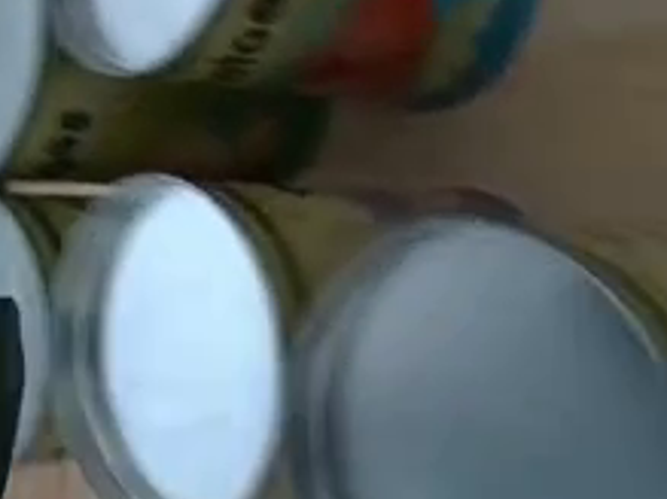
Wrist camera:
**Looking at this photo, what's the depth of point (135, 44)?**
19.4 cm

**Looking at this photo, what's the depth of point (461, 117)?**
25.9 cm

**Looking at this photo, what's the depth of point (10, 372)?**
9.8 cm

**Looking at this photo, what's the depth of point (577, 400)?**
13.2 cm

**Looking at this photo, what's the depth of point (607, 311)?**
12.9 cm

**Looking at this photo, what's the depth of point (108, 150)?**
23.7 cm

